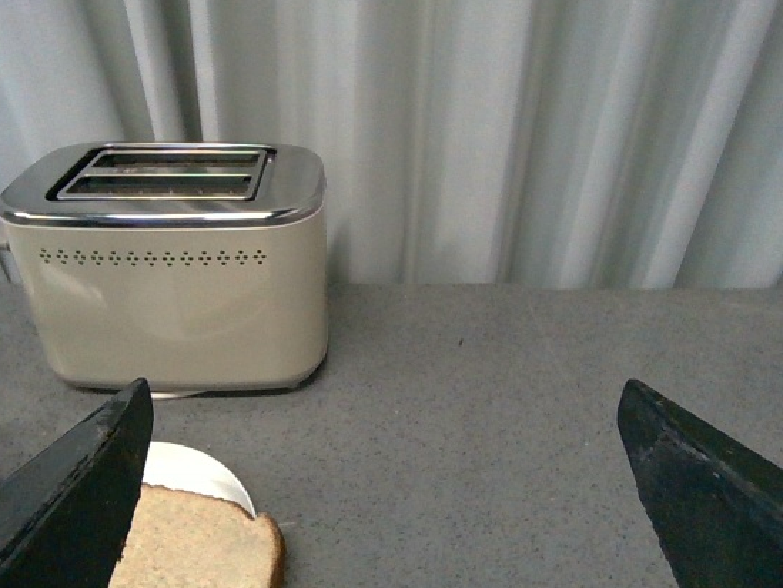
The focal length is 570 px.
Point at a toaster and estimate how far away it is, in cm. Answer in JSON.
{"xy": [170, 259], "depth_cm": 41.4}
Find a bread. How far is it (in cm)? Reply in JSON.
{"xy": [194, 545], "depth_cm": 35.5}
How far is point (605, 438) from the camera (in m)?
0.45
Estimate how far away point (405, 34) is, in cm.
55.8
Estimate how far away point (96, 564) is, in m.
0.08
